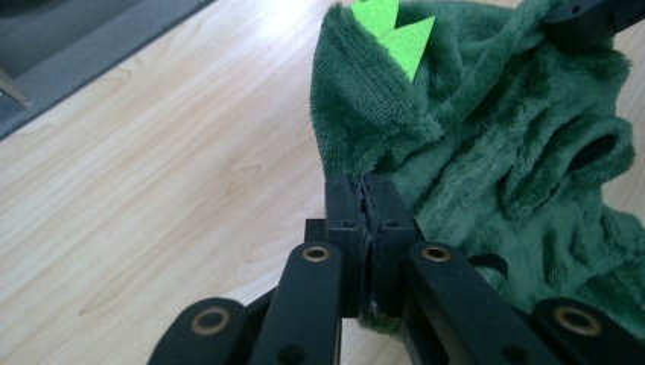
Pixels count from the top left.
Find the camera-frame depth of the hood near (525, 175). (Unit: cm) Estimated at 15.0 cm.
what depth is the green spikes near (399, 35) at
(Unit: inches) Its depth is about 4.4 in.
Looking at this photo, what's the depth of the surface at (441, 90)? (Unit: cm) It's about 12.2 cm away.
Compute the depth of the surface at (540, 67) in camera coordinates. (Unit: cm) It's roughly 13.9 cm from the lens.
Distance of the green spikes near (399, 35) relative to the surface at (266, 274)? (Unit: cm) About 17.0 cm, straight-line.
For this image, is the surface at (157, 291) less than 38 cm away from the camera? Yes.
